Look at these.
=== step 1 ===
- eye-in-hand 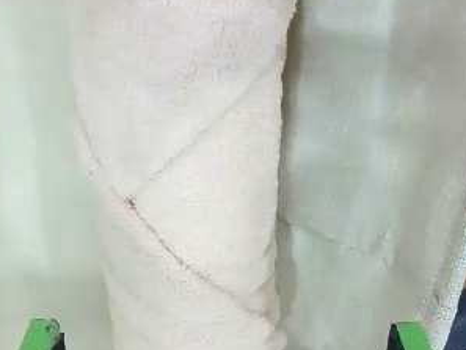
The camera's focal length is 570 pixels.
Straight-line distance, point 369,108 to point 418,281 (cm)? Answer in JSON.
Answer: {"result_cm": 6.8}
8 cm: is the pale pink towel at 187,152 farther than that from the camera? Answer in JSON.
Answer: {"result": true}
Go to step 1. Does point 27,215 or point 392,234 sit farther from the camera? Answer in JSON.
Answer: {"result": "point 27,215"}
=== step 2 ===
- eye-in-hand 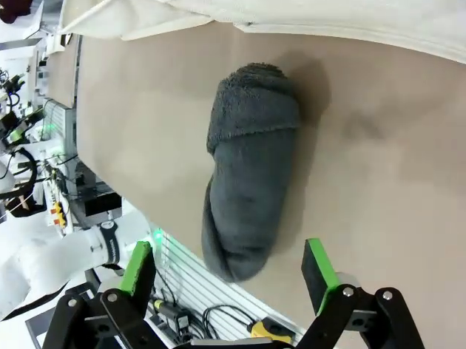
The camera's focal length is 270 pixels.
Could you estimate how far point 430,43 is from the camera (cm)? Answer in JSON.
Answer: {"result_cm": 14.8}
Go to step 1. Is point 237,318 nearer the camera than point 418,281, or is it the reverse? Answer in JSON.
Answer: {"result": "point 418,281"}
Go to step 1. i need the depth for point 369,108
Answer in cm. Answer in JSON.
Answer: {"result_cm": 21.4}
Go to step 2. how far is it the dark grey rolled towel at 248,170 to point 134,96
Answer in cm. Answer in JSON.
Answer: {"result_cm": 33.5}
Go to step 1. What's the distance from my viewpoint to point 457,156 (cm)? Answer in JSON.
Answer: {"result_cm": 17.4}
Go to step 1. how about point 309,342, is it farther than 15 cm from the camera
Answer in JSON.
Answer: {"result": true}
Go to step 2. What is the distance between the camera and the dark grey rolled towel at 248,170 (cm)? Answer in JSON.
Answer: {"result_cm": 21.4}
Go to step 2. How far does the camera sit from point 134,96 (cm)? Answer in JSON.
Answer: {"result_cm": 45.2}
